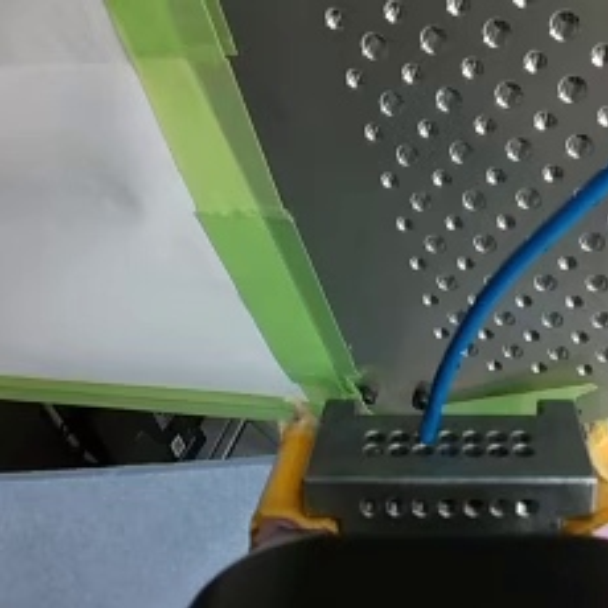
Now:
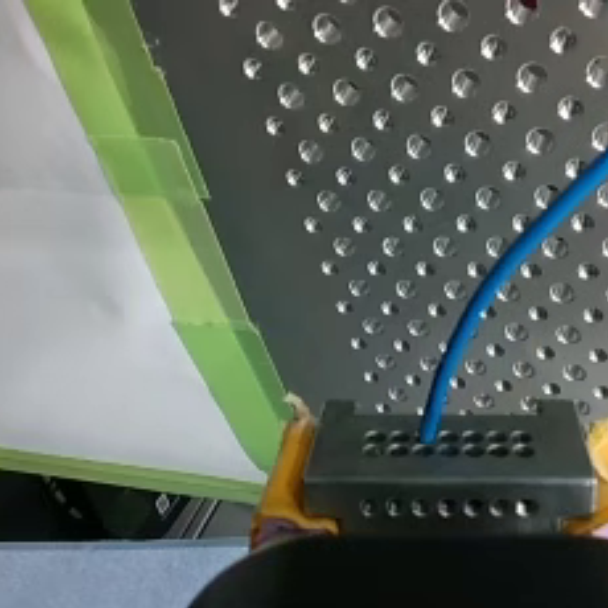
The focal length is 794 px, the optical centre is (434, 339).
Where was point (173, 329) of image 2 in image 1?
[197, 220]
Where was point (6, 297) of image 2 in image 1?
[12, 200]
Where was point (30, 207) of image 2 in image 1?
[34, 86]
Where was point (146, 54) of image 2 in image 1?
out of view
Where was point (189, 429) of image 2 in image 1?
[215, 340]
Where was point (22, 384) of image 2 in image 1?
[33, 301]
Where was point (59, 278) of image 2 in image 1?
[69, 172]
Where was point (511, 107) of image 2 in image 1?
out of view
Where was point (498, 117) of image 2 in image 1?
out of view
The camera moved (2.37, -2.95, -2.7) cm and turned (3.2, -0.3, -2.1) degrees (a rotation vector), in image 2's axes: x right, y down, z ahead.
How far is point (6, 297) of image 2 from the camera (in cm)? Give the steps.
Same point in image 1: (12, 200)
Lens distortion: small
Corrected for the turn = (12, 200) rotated by (-3.2, 0.3, 2.1) degrees = (25, 231)
Shift in y = 231 - 297 = -66 px
Pixels from centre = 231 - 339 = -108 px
Depth = (focal length * move down - pixels from centre * move ahead) / shift = (794 * (-2.95) - (-108) * (-2.7)) / (-66) = (-2342.3 - 291.6) / (-66) = -2633.9 / (-66) = 39.9 cm
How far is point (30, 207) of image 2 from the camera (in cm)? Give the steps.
Same point in image 1: (34, 86)
Lens distortion: small
Corrected for the turn = (34, 86) rotated by (-3.2, 0.3, 2.1) degrees = (54, 121)
Shift in y = 121 - 207 = -86 px
Pixels from centre = 121 - 339 = -218 px
Depth = (focal length * move down - pixels from centre * move ahead) / shift = (794 * (-2.95) - (-218) * (-2.7)) / (-86) = (-2342.3 - 588.6) / (-86) = -2930.9 / (-86) = 34.1 cm
